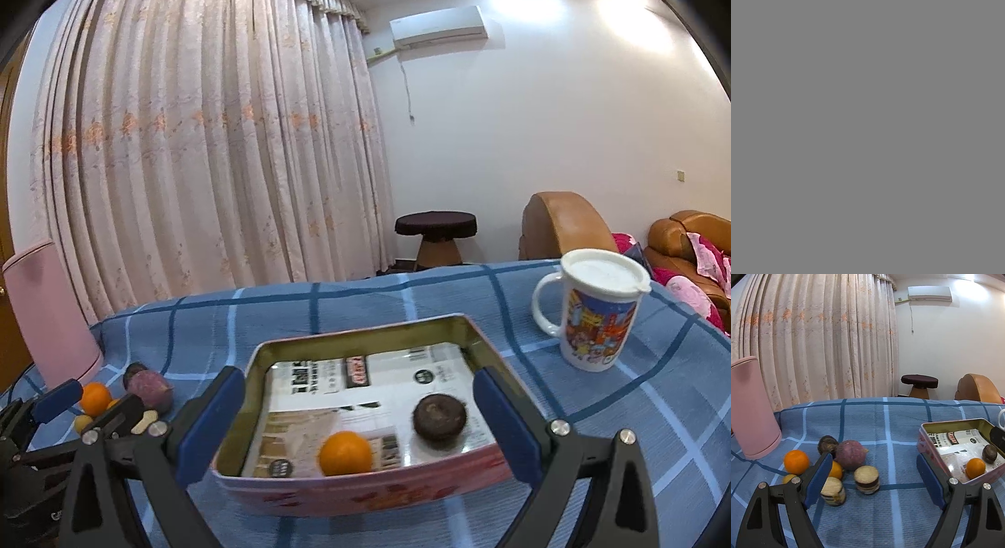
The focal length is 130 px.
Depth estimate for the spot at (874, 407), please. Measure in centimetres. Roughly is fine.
31
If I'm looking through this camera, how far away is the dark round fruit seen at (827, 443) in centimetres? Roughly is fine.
23
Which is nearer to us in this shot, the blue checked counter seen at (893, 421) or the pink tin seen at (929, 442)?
pink tin
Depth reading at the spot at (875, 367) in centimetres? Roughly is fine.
186
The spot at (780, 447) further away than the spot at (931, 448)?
Yes.
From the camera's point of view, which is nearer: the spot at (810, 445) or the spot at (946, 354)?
spot at (810, 445)
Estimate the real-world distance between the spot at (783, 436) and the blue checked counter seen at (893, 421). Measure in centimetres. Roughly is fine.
30
